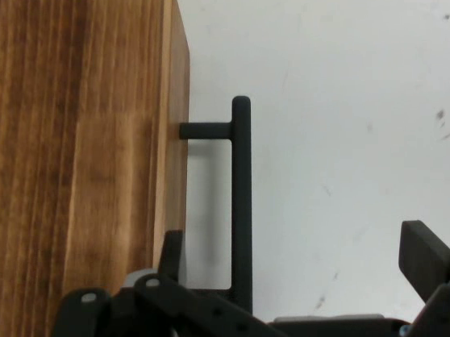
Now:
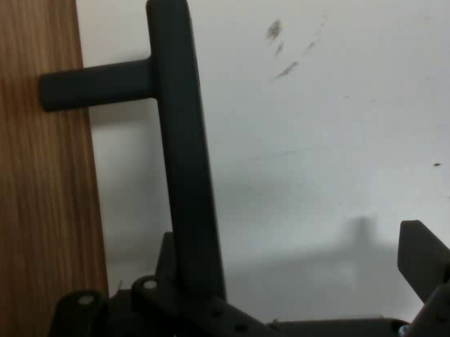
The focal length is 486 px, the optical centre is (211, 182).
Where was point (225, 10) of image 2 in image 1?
[414, 104]
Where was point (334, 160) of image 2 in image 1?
out of view
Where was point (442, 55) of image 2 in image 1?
out of view
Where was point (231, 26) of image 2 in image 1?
[418, 112]
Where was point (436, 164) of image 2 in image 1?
out of view
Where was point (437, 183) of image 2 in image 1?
out of view
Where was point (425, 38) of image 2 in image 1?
out of view
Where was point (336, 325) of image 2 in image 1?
on the gripper
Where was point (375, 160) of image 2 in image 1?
out of view
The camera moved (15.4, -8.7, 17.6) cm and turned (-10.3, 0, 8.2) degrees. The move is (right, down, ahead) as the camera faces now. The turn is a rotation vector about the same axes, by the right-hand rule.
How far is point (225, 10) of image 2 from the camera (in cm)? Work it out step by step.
Match in image 1: (414, 104)
Lens distortion: small
Without the rotation = (414, 104) rotated by (10.3, 0, -8.2) degrees = (404, -19)
Shift in x = 404 − 225 = 179 px
Pixels from centre = 404 − 211 = 193 px
Depth = (focal length × move right − pixels from centre × move ahead) ÷ shift = (486 × 15.4 − 193 × 17.6) ÷ 179 = (7484.4 − 3396.8) ÷ 179 = 4087.6 ÷ 179 = 22.8 cm
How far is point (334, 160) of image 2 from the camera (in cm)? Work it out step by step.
Match in image 1: out of view, so can't triangulate
Estimated depth ≈ 22.3 cm
